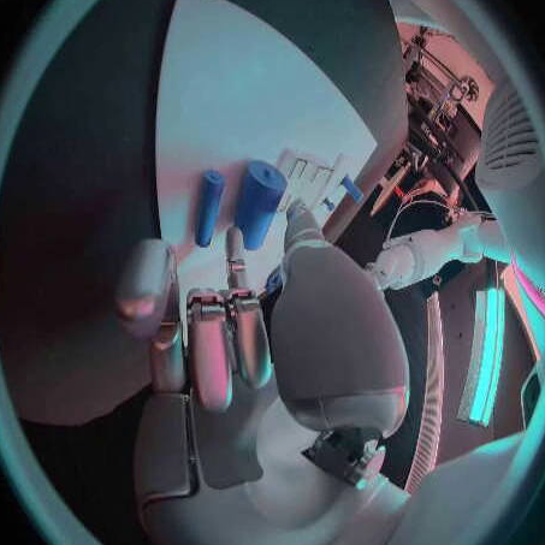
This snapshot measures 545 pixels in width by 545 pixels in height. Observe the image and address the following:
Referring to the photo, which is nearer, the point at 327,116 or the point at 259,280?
the point at 327,116

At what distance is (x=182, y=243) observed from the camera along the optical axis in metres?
0.123

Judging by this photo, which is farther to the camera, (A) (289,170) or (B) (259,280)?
(B) (259,280)

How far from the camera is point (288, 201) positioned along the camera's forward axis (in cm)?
17.5

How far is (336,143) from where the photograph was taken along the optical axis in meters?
0.173

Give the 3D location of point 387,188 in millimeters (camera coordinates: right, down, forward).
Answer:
(1138, -667, 1278)

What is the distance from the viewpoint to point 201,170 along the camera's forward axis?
0.304ft

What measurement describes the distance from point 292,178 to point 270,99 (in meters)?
0.071

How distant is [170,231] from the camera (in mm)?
106

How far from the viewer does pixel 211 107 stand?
2.67 inches

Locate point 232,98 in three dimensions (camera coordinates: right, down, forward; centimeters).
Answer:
(-2.3, -8.0, 7.1)

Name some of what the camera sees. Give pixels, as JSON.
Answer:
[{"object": "cylinder", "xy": [260, 203]}]

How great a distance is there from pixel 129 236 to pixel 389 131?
1.538 ft

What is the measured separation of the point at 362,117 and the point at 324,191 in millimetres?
108

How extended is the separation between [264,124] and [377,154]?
0.374 meters

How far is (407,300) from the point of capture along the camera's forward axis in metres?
1.754

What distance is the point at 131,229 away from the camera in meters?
0.080

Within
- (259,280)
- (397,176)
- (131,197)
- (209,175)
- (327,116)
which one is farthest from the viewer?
(397,176)
